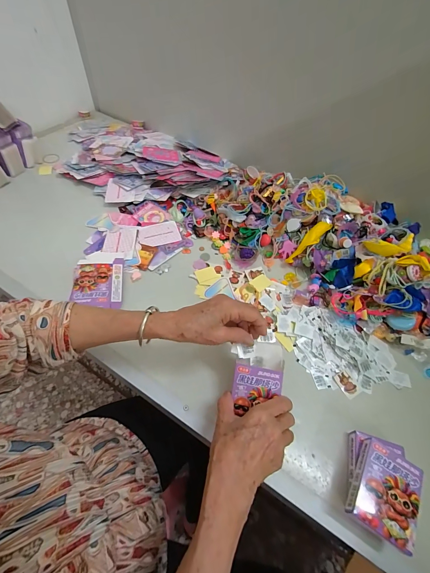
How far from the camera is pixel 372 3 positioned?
41.8cm

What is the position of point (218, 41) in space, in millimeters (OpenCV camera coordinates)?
(8, -528, 575)

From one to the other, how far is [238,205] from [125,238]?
257mm

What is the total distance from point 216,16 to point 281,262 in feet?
1.617

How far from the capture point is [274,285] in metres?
0.527

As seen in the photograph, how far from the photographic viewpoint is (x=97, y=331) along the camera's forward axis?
1.091 ft

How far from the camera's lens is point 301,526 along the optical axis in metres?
0.801

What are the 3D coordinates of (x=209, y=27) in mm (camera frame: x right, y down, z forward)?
(-12, -519, 536)

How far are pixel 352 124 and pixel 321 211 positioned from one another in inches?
9.80

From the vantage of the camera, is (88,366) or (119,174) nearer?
(119,174)

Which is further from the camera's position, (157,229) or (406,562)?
(157,229)

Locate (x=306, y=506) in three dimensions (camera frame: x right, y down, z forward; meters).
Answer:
(0.115, 0.277, 0.335)

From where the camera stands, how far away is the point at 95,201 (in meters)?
0.648

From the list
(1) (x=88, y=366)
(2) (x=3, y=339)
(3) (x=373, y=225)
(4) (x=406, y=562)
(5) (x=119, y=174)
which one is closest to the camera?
(2) (x=3, y=339)

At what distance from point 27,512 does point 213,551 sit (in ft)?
0.536

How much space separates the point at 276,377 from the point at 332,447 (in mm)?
136

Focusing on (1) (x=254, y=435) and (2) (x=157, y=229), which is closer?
(1) (x=254, y=435)

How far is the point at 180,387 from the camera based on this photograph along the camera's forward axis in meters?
0.417

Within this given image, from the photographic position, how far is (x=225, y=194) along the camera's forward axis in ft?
2.008

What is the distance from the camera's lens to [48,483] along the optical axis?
239 millimetres

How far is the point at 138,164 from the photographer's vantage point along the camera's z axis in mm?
680

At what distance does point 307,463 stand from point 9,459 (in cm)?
34.4

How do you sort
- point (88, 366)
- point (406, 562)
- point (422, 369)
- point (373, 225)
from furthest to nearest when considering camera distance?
point (88, 366) > point (373, 225) > point (422, 369) > point (406, 562)
